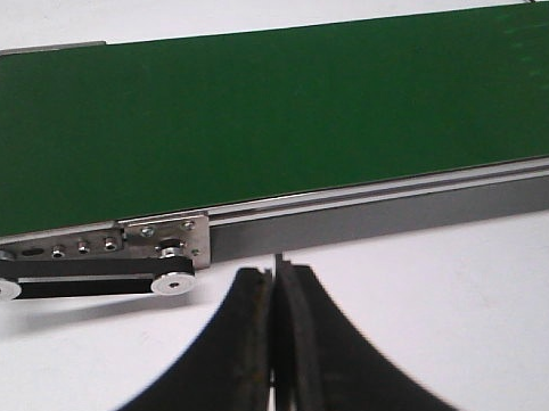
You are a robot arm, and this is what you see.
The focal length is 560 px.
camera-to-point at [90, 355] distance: 13.9 in
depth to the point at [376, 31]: 16.6 in
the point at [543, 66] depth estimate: 16.2 in
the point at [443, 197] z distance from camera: 14.9 in
